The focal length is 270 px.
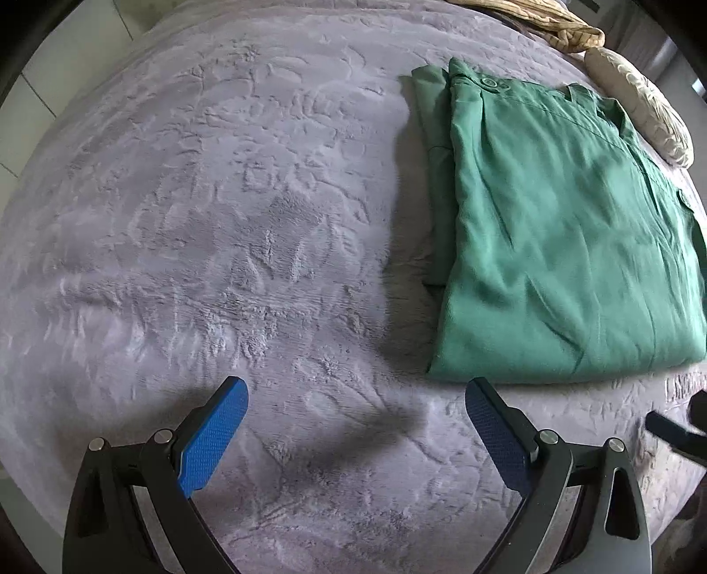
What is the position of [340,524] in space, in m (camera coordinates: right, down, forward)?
(-0.009, 0.139, 0.124)

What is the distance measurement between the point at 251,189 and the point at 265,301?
0.267 feet

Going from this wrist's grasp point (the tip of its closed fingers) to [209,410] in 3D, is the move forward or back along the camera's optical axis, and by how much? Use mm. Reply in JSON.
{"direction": "back", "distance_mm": 49}

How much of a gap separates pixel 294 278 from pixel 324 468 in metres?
0.113

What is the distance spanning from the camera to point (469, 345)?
0.126m

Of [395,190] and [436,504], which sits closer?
[436,504]

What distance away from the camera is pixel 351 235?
6.51 inches

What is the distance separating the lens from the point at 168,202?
16.4 centimetres

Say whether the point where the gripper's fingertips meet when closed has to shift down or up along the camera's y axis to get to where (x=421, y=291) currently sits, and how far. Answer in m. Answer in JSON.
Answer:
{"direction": "up", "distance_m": 0.039}

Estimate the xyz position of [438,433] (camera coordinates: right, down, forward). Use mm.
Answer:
(49, 79, 140)

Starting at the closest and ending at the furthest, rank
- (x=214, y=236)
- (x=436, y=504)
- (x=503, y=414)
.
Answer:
(x=503, y=414) < (x=436, y=504) < (x=214, y=236)

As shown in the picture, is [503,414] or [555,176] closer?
[503,414]

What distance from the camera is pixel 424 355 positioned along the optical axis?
0.501ft

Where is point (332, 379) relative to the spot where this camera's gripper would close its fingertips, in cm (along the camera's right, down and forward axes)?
(-1.3, 1.0, 1.7)

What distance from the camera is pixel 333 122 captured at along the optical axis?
0.183 meters

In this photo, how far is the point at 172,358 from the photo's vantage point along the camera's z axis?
143 millimetres

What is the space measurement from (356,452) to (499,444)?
0.086m

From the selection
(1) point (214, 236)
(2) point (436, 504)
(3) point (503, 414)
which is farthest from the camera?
(1) point (214, 236)

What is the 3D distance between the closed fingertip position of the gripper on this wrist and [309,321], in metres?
0.042

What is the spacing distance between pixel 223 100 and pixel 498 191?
256 millimetres

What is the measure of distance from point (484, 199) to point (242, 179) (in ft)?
0.540

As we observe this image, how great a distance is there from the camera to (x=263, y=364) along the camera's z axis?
5.81 inches

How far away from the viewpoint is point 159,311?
0.495 ft

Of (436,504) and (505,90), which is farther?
(505,90)

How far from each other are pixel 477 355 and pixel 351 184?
13.3 centimetres

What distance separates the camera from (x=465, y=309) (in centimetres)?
12.9

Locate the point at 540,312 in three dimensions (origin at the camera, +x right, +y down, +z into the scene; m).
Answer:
(0.106, 0.008, 0.129)
